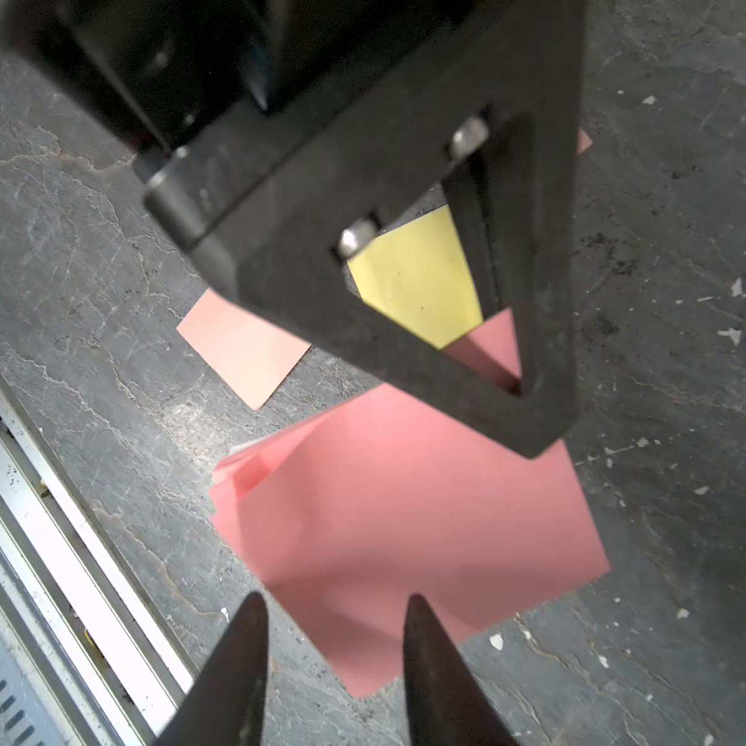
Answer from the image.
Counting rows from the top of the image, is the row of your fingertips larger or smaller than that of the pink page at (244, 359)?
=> larger
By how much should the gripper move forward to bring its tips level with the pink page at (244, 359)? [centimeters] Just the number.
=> 17.6
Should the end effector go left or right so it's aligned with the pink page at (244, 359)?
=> left
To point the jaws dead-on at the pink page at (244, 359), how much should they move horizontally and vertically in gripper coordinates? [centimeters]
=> left: 6.2, down: 2.2
